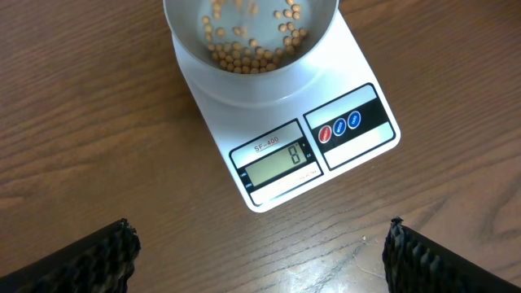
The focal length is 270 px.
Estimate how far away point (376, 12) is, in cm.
25.8
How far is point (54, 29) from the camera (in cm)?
26.8
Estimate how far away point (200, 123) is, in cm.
25.5
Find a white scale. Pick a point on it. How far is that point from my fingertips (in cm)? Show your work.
Where the fingertips would meet: pixel (260, 240), depth ~ 9.5 cm
White scale: pixel (269, 106), depth ~ 23.1 cm
Forward = object depth - fingertip depth = 23.1 - 9.5 = 13.6 cm
Right of the fingertips ~ 0.6 cm
Down from the fingertips ~ -6.9 cm
Straight-line distance = sqrt(forward**2 + right**2 + down**2) = sqrt(13.6**2 + 0.6**2 + (-6.9)**2) = 15.3 cm
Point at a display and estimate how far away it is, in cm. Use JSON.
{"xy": [277, 163], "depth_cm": 23.2}
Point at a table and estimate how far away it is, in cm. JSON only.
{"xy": [81, 122], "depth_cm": 25.9}
